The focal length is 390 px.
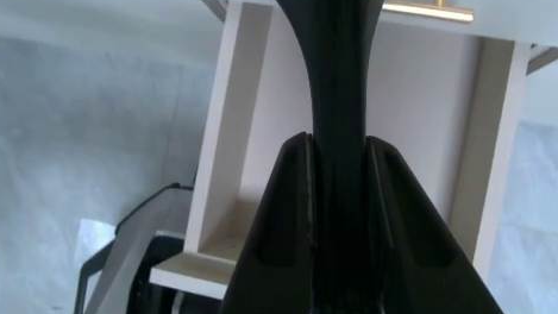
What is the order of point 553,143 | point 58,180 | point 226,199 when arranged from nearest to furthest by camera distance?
point 226,199
point 553,143
point 58,180

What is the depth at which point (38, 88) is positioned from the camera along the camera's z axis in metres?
1.18

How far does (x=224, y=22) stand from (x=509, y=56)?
1.160ft

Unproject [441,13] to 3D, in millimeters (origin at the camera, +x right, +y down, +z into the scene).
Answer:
(141, -124, 326)

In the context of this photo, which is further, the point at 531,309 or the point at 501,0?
the point at 531,309

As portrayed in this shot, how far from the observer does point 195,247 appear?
1.646 ft

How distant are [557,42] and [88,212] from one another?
3.828 ft

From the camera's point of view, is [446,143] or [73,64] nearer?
[446,143]

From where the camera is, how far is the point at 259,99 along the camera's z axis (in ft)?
2.05

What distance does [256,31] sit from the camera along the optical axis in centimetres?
55.0

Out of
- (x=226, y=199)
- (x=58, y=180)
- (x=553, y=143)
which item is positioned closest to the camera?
(x=226, y=199)

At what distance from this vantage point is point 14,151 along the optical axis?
119.3 cm

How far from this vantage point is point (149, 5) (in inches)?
19.00

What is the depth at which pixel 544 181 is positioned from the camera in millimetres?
906

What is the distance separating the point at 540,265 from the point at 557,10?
84.2 centimetres

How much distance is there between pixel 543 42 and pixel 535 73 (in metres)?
0.14

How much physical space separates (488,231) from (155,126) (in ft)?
3.00

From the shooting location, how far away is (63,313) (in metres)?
1.19

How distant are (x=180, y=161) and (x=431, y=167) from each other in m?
0.72

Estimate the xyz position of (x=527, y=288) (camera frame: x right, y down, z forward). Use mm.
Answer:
(625, 331, 927)

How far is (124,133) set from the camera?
113.7cm

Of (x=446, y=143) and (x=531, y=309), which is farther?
(x=531, y=309)

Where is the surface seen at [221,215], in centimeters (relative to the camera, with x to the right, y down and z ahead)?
(-8.0, 8.5, 57.0)
